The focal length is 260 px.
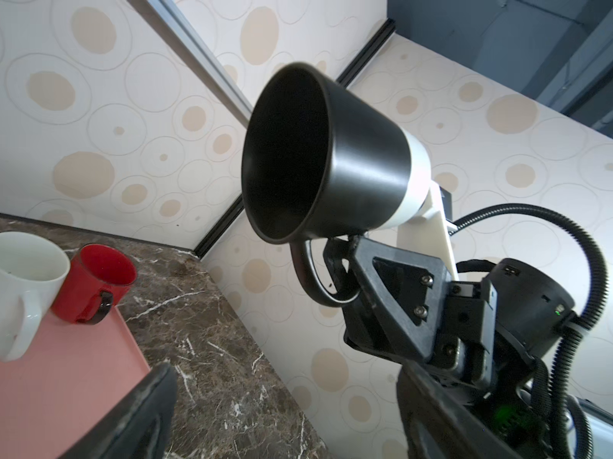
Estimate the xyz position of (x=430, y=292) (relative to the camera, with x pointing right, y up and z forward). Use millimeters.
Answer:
(81, -39, 177)

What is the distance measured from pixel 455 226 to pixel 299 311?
602 mm

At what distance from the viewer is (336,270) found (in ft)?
0.535

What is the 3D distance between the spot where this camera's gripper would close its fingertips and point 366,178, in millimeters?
90

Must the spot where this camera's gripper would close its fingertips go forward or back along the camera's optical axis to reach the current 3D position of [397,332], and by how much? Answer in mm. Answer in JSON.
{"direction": "forward", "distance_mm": 68}

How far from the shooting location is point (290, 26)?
0.597 meters

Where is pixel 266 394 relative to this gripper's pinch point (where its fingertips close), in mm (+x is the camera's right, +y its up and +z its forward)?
(-84, -301, 484)

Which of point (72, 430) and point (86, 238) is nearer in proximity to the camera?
point (72, 430)

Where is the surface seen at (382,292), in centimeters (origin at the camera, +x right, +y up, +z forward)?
(4.5, -3.5, 15.8)

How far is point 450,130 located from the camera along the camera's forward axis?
2.432 ft

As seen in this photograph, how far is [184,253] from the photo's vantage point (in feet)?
2.504

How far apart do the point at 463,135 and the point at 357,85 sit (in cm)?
34.3

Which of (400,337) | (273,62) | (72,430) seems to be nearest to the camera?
(400,337)

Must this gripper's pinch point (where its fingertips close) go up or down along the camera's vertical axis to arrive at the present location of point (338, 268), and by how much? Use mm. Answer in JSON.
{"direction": "up", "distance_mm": 28}

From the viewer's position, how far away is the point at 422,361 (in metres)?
0.162

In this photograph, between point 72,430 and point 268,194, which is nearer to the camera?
point 268,194

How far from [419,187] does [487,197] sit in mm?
650

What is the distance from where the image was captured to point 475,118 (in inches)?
28.75

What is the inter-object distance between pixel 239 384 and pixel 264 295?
0.971ft

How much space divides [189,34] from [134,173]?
299 millimetres

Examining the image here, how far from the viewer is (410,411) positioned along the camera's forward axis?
88 mm

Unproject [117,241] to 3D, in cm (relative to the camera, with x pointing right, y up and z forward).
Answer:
(-44.2, -2.7, 56.0)

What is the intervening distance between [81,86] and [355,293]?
53.2 centimetres

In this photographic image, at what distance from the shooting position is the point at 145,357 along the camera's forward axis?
407 millimetres

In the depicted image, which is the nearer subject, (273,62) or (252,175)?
(252,175)

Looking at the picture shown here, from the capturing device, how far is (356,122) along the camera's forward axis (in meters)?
0.121

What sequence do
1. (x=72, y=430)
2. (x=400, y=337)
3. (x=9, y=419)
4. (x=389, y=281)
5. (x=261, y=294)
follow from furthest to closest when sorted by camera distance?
(x=261, y=294)
(x=72, y=430)
(x=9, y=419)
(x=389, y=281)
(x=400, y=337)
